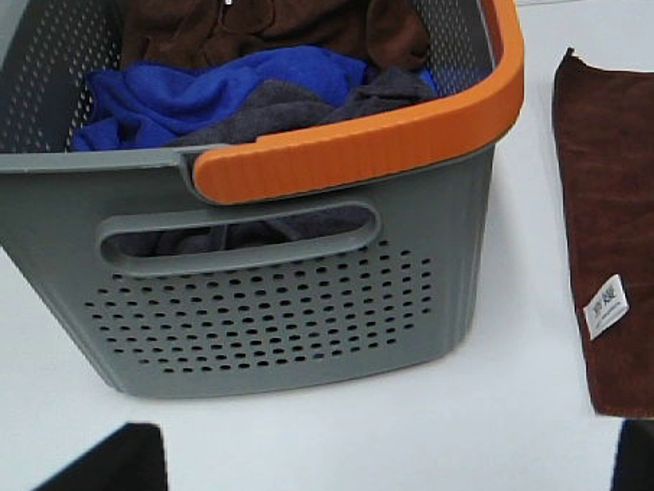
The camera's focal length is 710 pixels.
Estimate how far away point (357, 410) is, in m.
0.41
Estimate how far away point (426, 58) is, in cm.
54.0
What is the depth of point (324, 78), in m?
0.50
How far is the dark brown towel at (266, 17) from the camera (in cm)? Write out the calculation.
Actual span ≈ 21.7 cm
Opposite edges: (126, 17), (419, 19)
Apparent span = √((419 - 126)² + (19 - 17)²) = 293 px
Distance from the camera = focal length × actual span / apparent span = 710 × 21.7 / 293 = 52.6 cm
